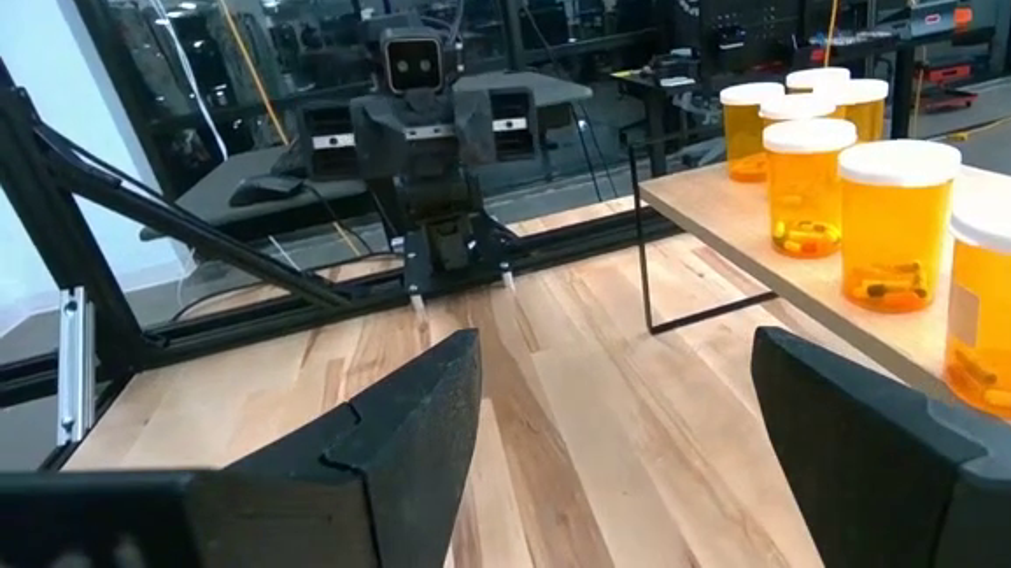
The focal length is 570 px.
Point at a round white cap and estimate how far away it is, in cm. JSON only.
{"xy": [792, 106], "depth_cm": 37.1}
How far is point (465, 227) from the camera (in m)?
0.667
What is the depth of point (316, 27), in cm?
326.4
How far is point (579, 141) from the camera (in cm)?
352.1
